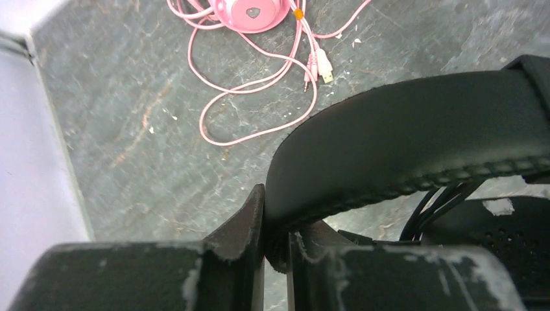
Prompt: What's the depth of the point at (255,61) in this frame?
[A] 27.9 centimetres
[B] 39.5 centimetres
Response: B

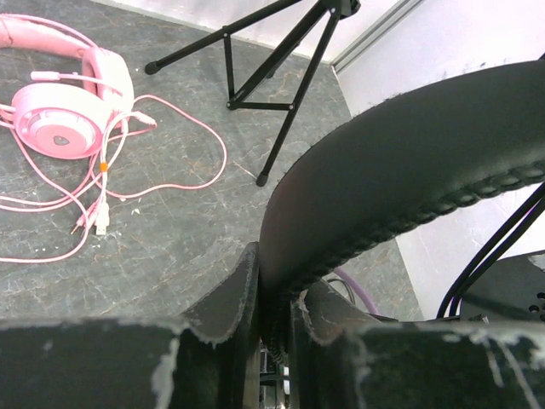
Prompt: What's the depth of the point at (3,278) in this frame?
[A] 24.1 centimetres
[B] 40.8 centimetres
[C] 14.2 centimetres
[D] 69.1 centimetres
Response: B

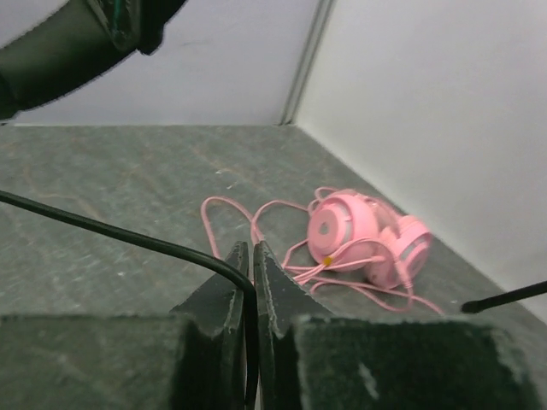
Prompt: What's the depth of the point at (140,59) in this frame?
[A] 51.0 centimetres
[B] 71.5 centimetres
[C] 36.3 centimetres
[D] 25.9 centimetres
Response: B

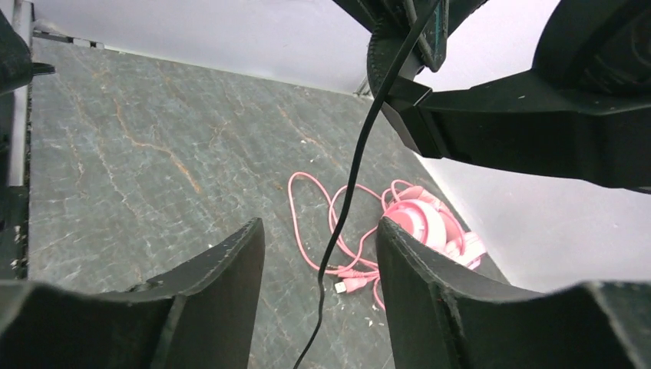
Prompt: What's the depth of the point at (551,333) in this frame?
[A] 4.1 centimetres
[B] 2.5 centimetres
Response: A

